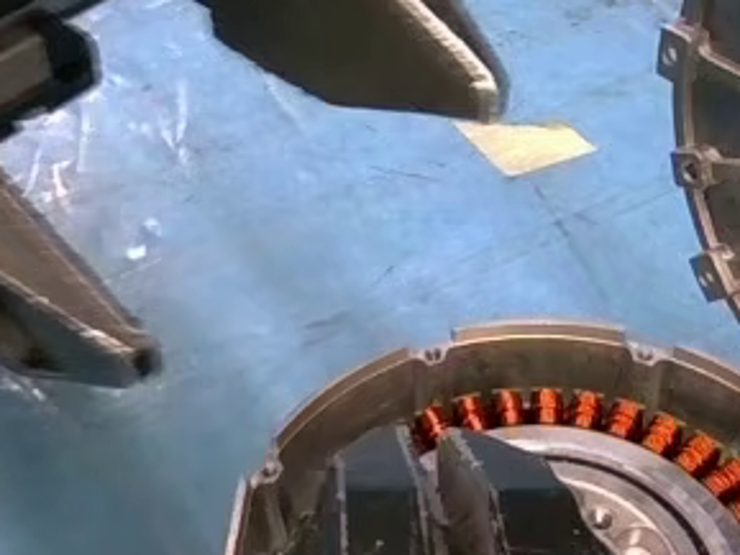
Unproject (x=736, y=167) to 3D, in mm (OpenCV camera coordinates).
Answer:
(50, -15, 142)

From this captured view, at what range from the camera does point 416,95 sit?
0.412ft

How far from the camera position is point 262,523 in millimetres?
145

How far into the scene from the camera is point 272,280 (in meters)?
0.224

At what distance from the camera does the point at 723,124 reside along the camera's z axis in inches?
5.54

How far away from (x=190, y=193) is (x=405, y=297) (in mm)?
66

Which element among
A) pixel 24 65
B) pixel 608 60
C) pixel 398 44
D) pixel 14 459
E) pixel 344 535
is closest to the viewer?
pixel 344 535

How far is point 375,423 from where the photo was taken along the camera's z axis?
160 mm

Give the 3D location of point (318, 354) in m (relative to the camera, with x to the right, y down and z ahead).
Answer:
(-0.011, 0.016, 0.207)

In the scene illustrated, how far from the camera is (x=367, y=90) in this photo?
0.439 ft

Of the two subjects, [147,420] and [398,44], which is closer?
[398,44]

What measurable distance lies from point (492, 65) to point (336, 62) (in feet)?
0.088

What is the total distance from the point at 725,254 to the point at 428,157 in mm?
111

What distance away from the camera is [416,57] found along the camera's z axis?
124 millimetres

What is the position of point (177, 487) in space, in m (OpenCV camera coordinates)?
(-0.036, 0.039, 0.184)

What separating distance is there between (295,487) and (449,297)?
0.074 meters

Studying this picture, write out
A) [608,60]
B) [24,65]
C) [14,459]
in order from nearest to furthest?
1. [24,65]
2. [14,459]
3. [608,60]

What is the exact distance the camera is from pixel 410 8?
0.403ft

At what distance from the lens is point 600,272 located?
21.6 centimetres

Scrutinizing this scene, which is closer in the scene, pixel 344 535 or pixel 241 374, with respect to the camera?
pixel 344 535

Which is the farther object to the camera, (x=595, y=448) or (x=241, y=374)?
(x=241, y=374)

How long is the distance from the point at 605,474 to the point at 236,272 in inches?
4.19
